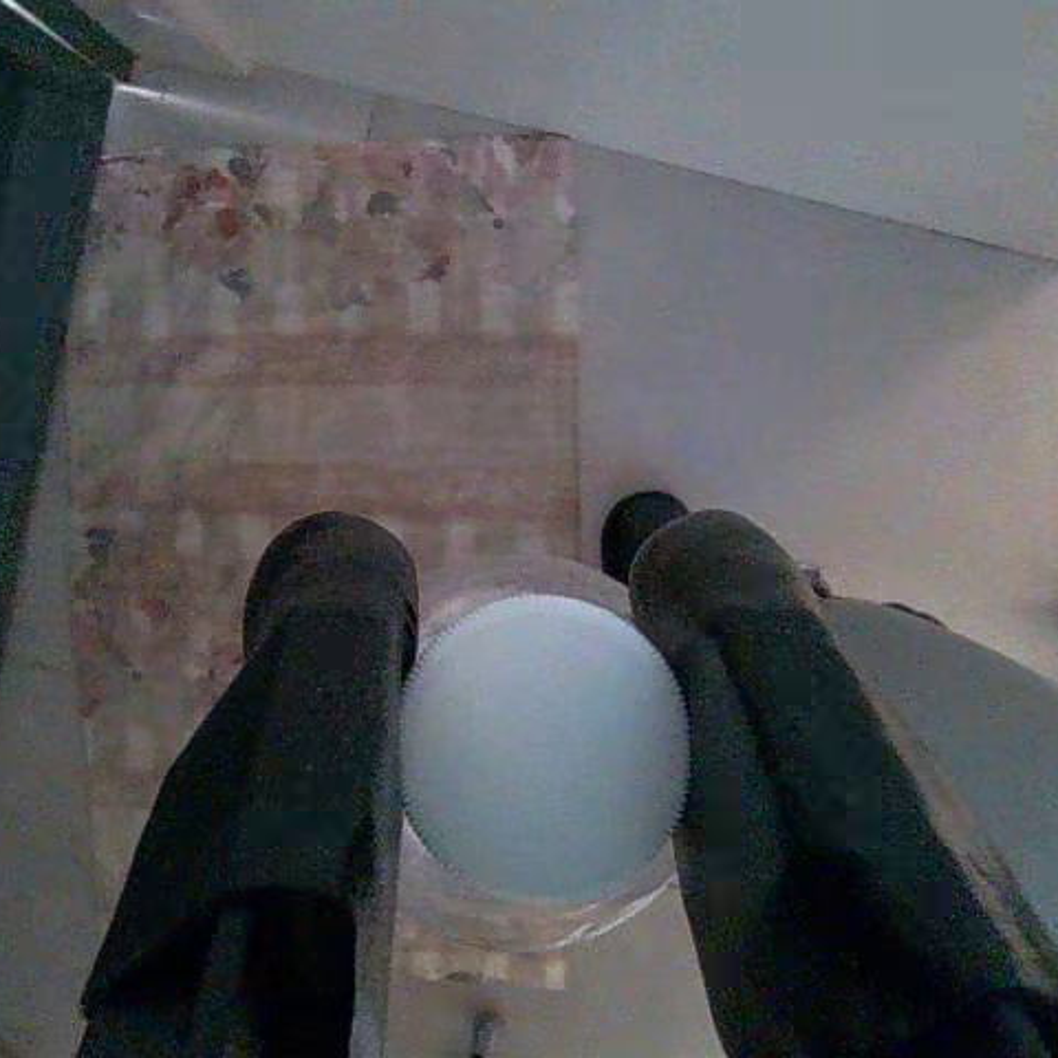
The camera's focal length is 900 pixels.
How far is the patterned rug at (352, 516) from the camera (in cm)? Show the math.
Real span ≈ 37.6 cm
Endpoints: (75, 524), (575, 511)
Span in the image = √((575 - 75)² + (524 - 511)²) = 500 px
Distance = focal length · real span / span in the image = 900 · 37.6 / 500 = 67.7 cm
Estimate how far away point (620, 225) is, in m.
0.599
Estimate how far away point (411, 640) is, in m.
0.088
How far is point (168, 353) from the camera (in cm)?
65.1
